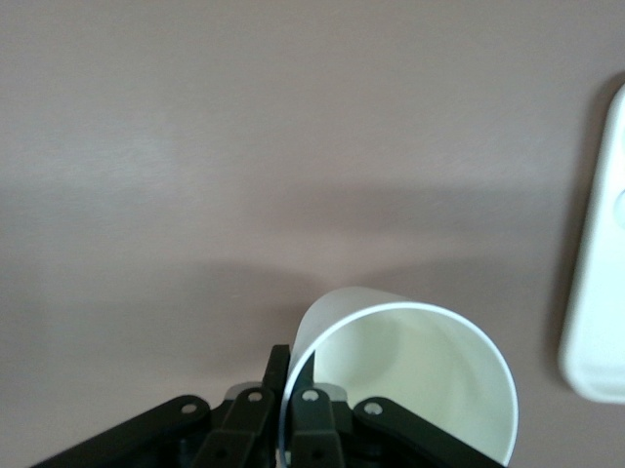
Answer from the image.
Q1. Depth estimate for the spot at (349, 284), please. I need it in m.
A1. 0.246 m

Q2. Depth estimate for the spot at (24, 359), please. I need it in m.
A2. 0.238 m

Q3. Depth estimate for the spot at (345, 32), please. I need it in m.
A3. 0.226 m

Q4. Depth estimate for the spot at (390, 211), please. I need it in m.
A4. 0.242 m

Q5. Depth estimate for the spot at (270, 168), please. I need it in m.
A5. 0.233 m

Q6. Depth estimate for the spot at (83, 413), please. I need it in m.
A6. 0.245 m

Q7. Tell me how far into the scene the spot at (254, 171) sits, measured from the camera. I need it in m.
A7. 0.233 m

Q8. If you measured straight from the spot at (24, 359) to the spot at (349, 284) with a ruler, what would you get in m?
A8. 0.212 m

